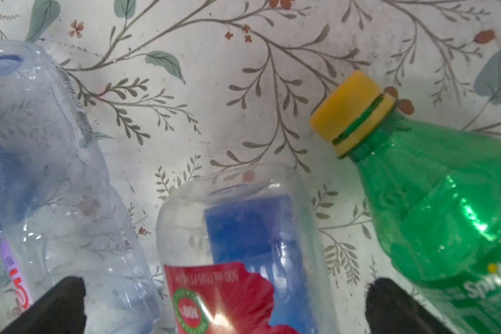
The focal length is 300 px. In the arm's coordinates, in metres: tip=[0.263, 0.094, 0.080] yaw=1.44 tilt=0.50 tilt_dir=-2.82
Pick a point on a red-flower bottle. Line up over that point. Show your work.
Red-flower bottle: pixel (239, 305)
Going straight down, the gripper lands at: (234, 284)
Error right in the picture ≈ 0.002 m
Error up in the picture ≈ -0.006 m
Picture right, in the arm's axes = (cos(yaw), sin(yaw)) = (cos(1.44), sin(1.44)) = (0.130, 0.991)
Picture up, in the arm's axes = (-sin(yaw), cos(yaw)) = (-0.991, 0.130)
Move = error right × picture right + error up × picture up = 0.002 × (0.130, 0.991) + (-0.006) × (-0.991, 0.130) = (0.006, 0.001) m
Target = tip + move = (0.263, 0.094) + (0.006, 0.001) = (0.269, 0.095) m
Distance to move = √(0.006² + 0.001²) = 0.006 m
Already lined up (within 0.02 m)? 0.006 < 0.02, so yes
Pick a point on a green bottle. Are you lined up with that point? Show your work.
Green bottle: pixel (486, 235)
Going straight down, the gripper lands at: (234, 284)
Error right in the picture ≈ 0.079 m
Error up in the picture ≈ 0.019 m
Picture right, in the arm's axes = (cos(yaw), sin(yaw)) = (cos(1.44), sin(1.44)) = (0.130, 0.991)
Picture up, in the arm's axes = (-sin(yaw), cos(yaw)) = (-0.991, 0.130)
Move = error right × picture right + error up × picture up = 0.079 × (0.130, 0.991) + 0.019 × (-0.991, 0.130) = (-0.009, 0.081) m
Target = tip + move = (0.263, 0.094) + (-0.009, 0.081) = (0.254, 0.175) m
Distance to move = √((-0.009)² + 0.081²) = 0.081 m
Lined up (within 0.02 m)? 0.081 ≥ 0.02, so no
